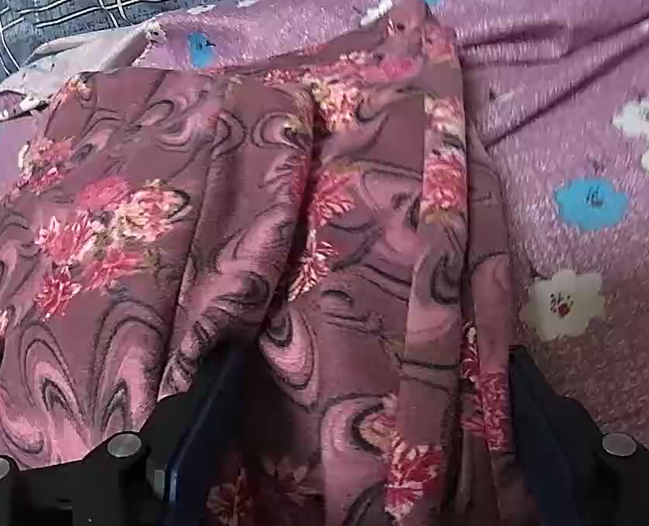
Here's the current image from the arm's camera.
Prompt: What's the distance from my viewpoint to the surface at (261,175)?
[1] 5.6 inches
[2] 4.0 inches
Response: [1]

Prompt: distance camera the surface at (584,52)
[1] 7.1 inches
[2] 25.4 inches
[3] 3.8 inches
[4] 13.5 inches
Response: [1]

Prompt: Quick one: depth of the surface at (90,134)?
[1] 16.3 inches
[2] 7.6 inches
[3] 35.2 inches
[4] 3.5 inches
Response: [2]

Prompt: which is nearer, the surface at (4,26) or the surface at (520,426)
[1] the surface at (4,26)
[2] the surface at (520,426)
Response: [2]

Prompt: What is the direct line distance between the surface at (90,134) and the surface at (4,26)?
[1] 10.5 inches
[2] 16.0 inches
Response: [1]

Prompt: Would you say the surface at (226,349) sits under 9 inches away from the camera?
[1] Yes
[2] No
Response: [1]

Prompt: the camera and the surface at (562,76) more than 3.3 inches apart?
[1] No
[2] Yes
Response: [2]

